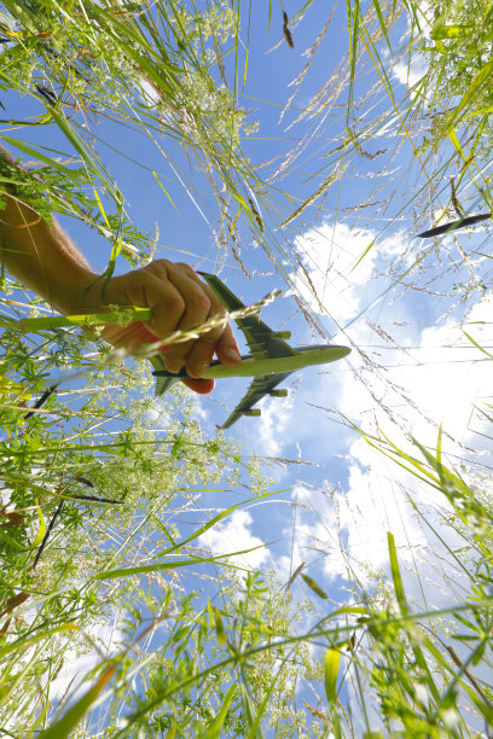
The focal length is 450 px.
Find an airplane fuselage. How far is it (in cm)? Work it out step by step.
Location: (273, 364)
Edge pixels: (160, 373), (348, 351)
Size in the image = sqrt((348 - 160)^2 + (373 - 351)^2) = 189 px
True size ≈ 14.5 cm
Depth = focal length * true size / size in the image = 450 * 14.5 / 189 = 34.5 cm
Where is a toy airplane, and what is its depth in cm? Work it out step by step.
Location: (255, 362)
Edge pixels: (154, 362), (349, 350)
Size in the image = sqrt((349 - 154)^2 + (362 - 350)^2) = 195 px
True size ≈ 15.0 cm
Depth = focal length * true size / size in the image = 450 * 15.0 / 195 = 34.6 cm
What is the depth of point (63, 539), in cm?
27.7
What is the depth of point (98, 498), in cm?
27.2
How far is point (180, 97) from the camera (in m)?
0.27
